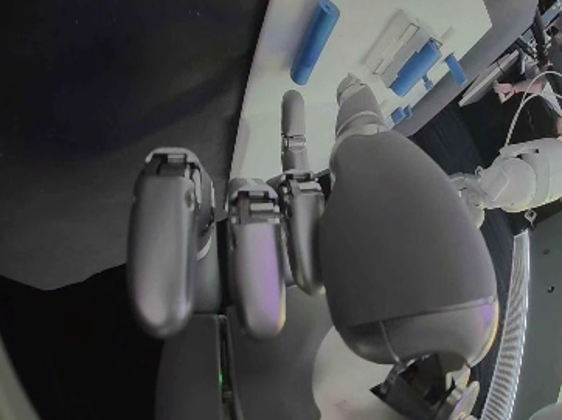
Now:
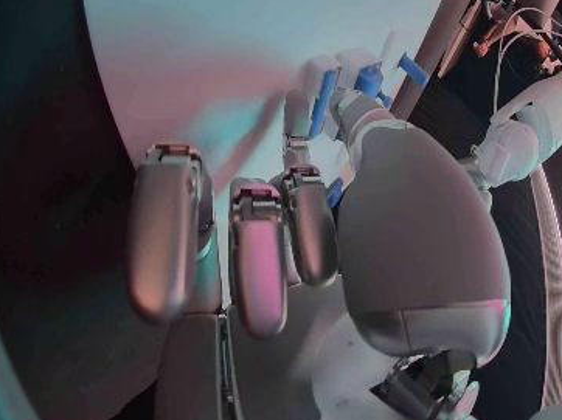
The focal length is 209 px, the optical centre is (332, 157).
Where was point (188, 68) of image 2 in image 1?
out of view
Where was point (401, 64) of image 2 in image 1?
[447, 60]
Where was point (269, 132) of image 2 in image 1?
[354, 44]
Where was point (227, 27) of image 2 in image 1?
out of view
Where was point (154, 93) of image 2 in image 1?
out of view
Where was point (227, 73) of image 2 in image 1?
out of view
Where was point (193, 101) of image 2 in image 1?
out of view
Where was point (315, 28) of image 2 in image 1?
out of view
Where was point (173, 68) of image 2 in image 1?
out of view
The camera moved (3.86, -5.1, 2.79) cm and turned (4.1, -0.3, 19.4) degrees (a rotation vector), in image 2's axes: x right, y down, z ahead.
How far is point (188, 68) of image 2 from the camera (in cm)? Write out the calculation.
Match in image 1: out of view, so can't triangulate
Depth by eye ≈ 7.0 cm
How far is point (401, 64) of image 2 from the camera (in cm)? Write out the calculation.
Match in image 1: (447, 60)
Lens distortion: too large to triangulate
Depth by eye ≈ 24.9 cm
